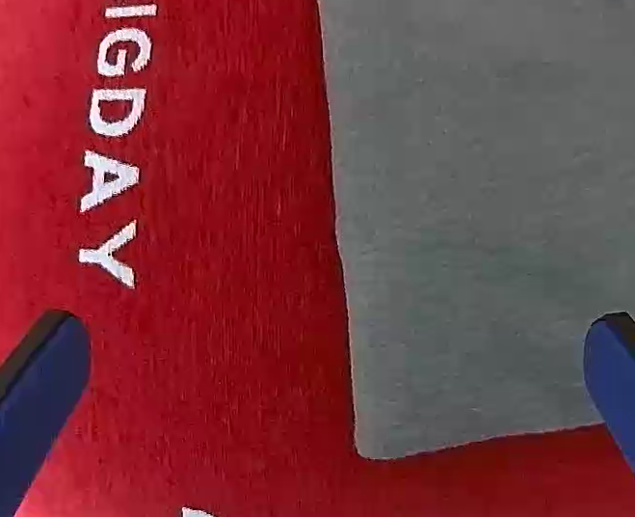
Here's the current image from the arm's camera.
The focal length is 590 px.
Distance of the point at (57, 476) from camera < 18 centimeters? Write 1 for yes and 0 for no.
=> 0
For the point at (108, 427) and the point at (523, 176), whose distance to the camera is larger?
=> the point at (108, 427)
distance from camera to the point at (46, 394)? Report lengths in centimeters.
=> approximately 10.0 centimeters
In this picture, how far from the camera is the point at (4, 219)? Report lengths in centimeters.
=> approximately 32.0 centimeters
Range to the point at (110, 325)? Report lengths in centimeters.
=> approximately 30.7 centimeters
Tell me the distance from the viewpoint to the point at (219, 225). Report lengths in centimeters.
=> approximately 30.2 centimeters
